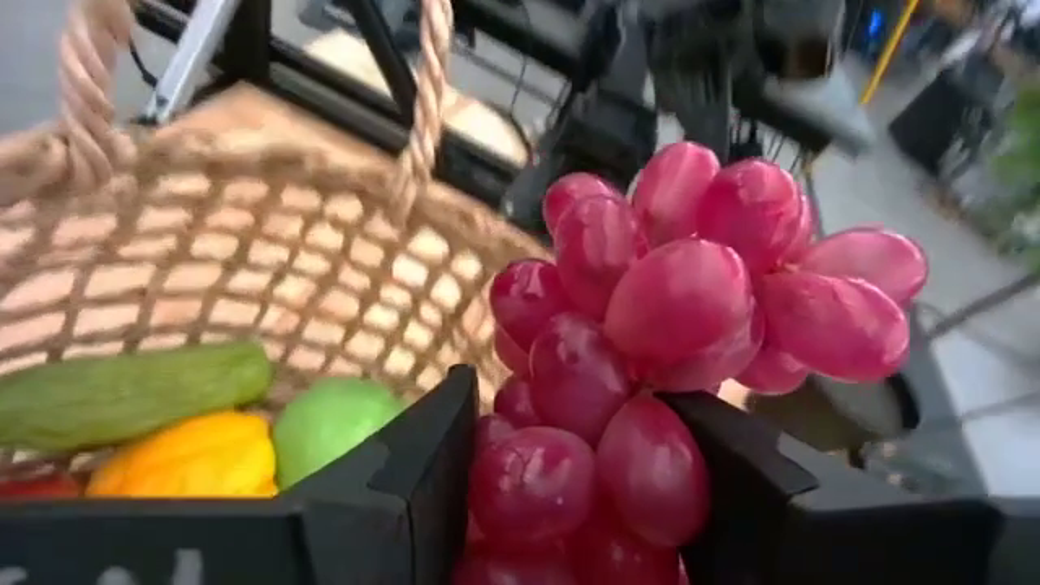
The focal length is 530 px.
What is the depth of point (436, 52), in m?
0.20
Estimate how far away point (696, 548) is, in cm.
8.3
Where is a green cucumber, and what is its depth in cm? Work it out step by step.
Pixel: (82, 403)
Edges: (130, 355), (140, 434)
Apparent span = √((140 - 130)² + (434 - 355)²) = 80 px
Physical span ≈ 3.4 cm
Distance from the camera = focal length × physical span / apparent span = 530 × 3.4 / 80 = 22.5 cm
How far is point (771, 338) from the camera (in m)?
0.09
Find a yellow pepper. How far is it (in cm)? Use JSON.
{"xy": [207, 457], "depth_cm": 23.3}
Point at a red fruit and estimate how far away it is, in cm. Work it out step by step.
Pixel: (652, 470)
Edges: (618, 413), (692, 537)
Apparent span = √((692 - 618)² + (537 - 413)²) = 144 px
Physical span ≈ 2.0 cm
Distance from the camera = focal length × physical span / apparent span = 530 × 2.0 / 144 = 7.4 cm
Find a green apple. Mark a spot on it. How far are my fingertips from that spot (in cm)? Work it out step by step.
Where the fingertips would meet: pixel (565, 383), depth ≈ 10.9 cm
Green apple: pixel (345, 407), depth ≈ 26.5 cm
Ahead = object depth - fingertip depth = 26.5 - 10.9 = 15.6 cm
Right of the fingertips ≈ -9.6 cm
Down from the fingertips ≈ 3.8 cm
Total distance = √(ahead² + right² + down²) = √(15.6² + (-9.6)² + 3.8²) = 18.7 cm
